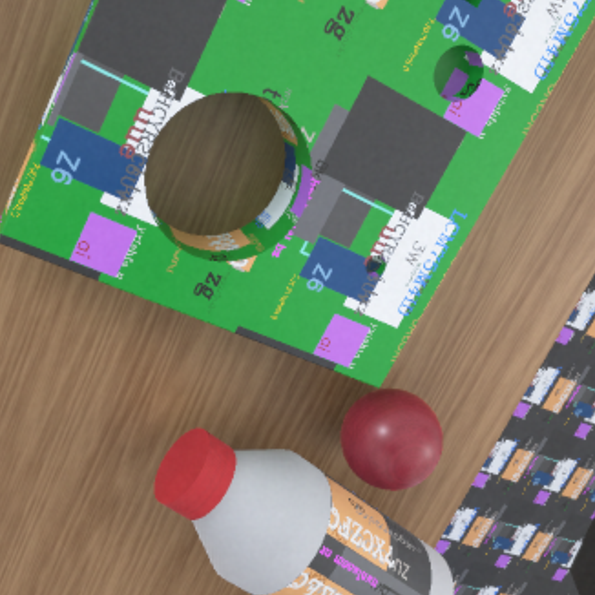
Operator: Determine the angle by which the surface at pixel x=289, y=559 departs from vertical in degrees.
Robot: approx. 85°
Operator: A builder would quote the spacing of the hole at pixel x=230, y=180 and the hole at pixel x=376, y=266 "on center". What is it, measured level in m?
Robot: approx. 0.060 meters
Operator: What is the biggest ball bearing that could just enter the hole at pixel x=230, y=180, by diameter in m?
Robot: approx. 0.053 meters
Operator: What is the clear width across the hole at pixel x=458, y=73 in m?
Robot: approx. 0.017 meters
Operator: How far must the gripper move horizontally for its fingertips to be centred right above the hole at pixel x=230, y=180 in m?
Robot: approx. 0.038 meters
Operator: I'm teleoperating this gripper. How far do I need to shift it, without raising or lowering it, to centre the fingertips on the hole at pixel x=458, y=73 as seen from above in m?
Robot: approx. 0.113 meters
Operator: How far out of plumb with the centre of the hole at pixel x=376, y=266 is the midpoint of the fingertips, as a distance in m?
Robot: approx. 0.070 meters
